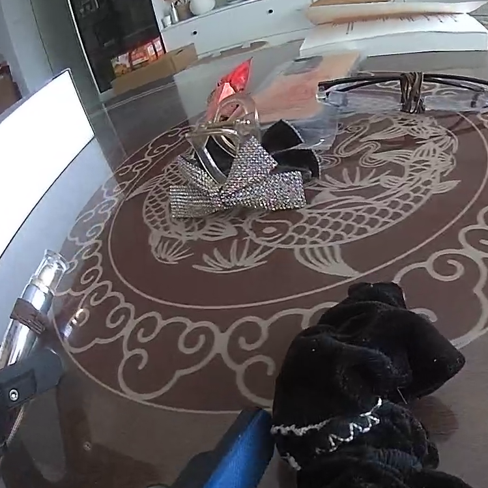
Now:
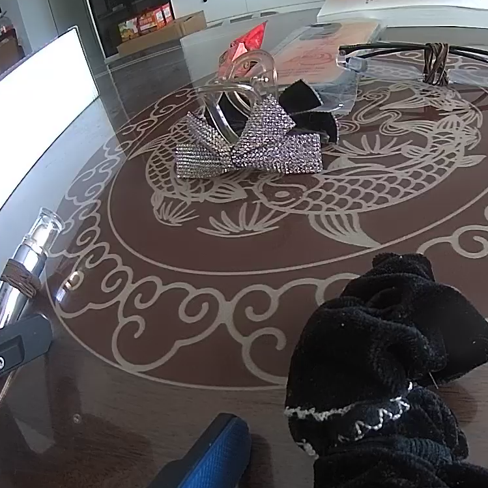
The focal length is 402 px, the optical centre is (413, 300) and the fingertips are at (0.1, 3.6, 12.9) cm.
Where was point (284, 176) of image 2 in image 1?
[270, 212]
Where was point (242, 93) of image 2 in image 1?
[226, 135]
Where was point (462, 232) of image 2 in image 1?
[436, 256]
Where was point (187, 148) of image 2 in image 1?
[180, 189]
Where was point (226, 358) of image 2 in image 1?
[222, 385]
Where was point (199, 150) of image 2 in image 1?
[191, 191]
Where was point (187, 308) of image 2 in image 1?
[186, 340]
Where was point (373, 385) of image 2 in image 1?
[343, 402]
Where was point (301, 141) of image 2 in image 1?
[284, 179]
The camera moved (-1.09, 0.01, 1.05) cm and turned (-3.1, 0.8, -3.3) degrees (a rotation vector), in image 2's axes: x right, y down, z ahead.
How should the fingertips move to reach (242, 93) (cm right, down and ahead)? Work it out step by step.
In image 1: (226, 135)
Lens distortion: too large to triangulate
Estimated depth ≈ 16.8 cm
Right of the camera ≈ -8.6 cm
Down from the camera ≈ -10.3 cm
Offset = (right, down, depth) − fingertips = (-8.6, -10.3, 16.8) − (0.1, 3.6, 12.9) = (-8.7, -13.9, 3.9) cm
Between the fingers? no
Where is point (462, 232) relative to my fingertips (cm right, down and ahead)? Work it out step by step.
In image 1: (436, 256)
Lens distortion: small
Without the rotation = (436, 256) rotated by (3.1, -0.8, 3.3) degrees = (434, 235)
Disparity in x = 434 − 462 = -28 px
Pixels from centre = 434 − 413 = 21 px
Depth = (focal length × move right − pixels from centre × move ahead) / disparity = (402 × (-1.09) − 21 × 1.05) / (-28) = (-438.18 − 22.05) / (-28) = -460.23 / (-28) = 16.4 cm
Right of the camera = (x − centre x) × depth / focal length = (462 − 413) × 16.4 / 402 = 2.0 cm
Down from the camera = (y − centre y) × depth / focal length = (232 − 300) × 16.4 / 402 = -2.8 cm
Offset = (right, down, depth) − fingertips = (2.0, -2.8, 16.4) − (0.1, 3.6, 12.9) = (1.9, -6.4, 3.5) cm
Between the fingers? no
